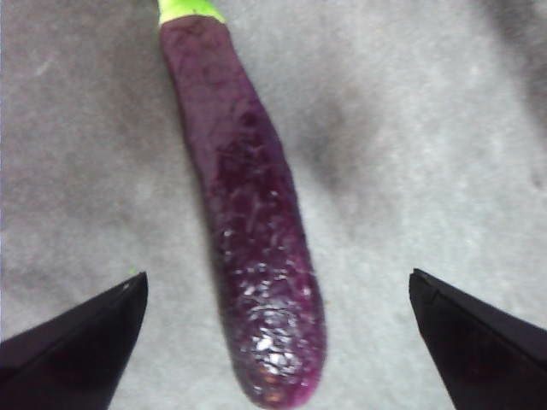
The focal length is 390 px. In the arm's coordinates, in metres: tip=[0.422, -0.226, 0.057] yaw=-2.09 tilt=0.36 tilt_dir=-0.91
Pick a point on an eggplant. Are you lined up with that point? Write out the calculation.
Eggplant: at (256, 248)
Where the gripper would land: (275, 277)
Error right in the picture ~ -0.007 m
Error up in the picture ~ 0.011 m
Picture right, in the arm's axes = (cos(yaw), sin(yaw)) = (cos(-2.09), sin(-2.09)) = (-0.496, -0.868)
Picture up, in the arm's axes = (-sin(yaw), cos(yaw)) = (0.868, -0.496)
Move = error right * picture right + error up * picture up = -0.007 * (-0.496, -0.868) + 0.011 * (0.868, -0.496) = (0.013, 0.001) m
Target = tip + move = (0.422, -0.226) + (0.013, 0.001) = (0.435, -0.225) m
Length of the move = sqrt(0.013**2 + 0.001**2) = 0.013 m
Lined up (within 0.02 m)? 0.013 < 0.02, so yes
